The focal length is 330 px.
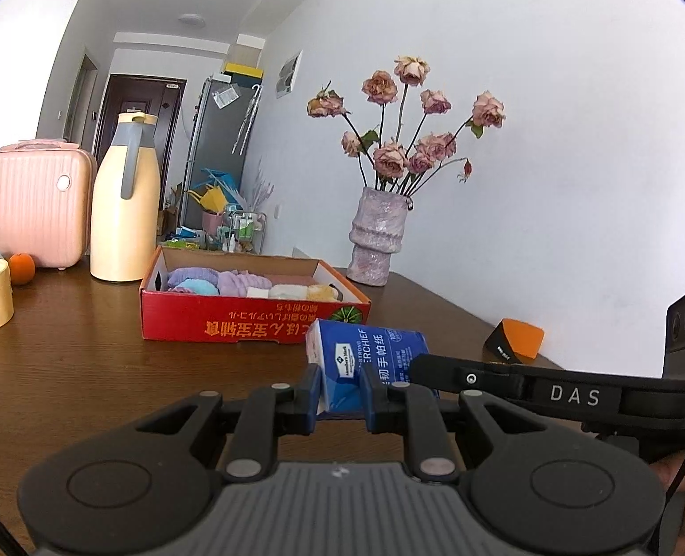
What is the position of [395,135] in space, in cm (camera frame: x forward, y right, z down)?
(110.4, 18.9, -51.4)

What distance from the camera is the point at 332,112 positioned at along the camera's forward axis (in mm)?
579

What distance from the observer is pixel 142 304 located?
14.04 inches

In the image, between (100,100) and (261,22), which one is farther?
(100,100)

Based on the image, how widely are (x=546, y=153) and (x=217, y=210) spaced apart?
250.6cm

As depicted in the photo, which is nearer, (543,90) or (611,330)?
(611,330)

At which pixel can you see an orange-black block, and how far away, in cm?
(515, 339), 59.3 cm

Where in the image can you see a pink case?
(34, 202)

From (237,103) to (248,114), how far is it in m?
0.17

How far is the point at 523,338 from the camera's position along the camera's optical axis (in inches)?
23.35

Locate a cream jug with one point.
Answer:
[125,202]

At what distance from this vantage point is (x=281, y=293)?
0.52m

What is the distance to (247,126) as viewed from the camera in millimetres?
2891

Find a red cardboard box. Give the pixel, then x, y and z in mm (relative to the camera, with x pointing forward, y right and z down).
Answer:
[256,324], at (431, -116, 61)

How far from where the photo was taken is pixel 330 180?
154.1cm

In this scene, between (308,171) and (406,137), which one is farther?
(308,171)

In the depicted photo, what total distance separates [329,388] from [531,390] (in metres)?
0.12

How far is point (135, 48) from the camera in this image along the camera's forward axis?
3087mm

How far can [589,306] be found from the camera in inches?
21.53

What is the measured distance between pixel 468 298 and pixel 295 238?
3.979ft

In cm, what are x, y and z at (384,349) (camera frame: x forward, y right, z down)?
(17.7, 2.3, 3.9)
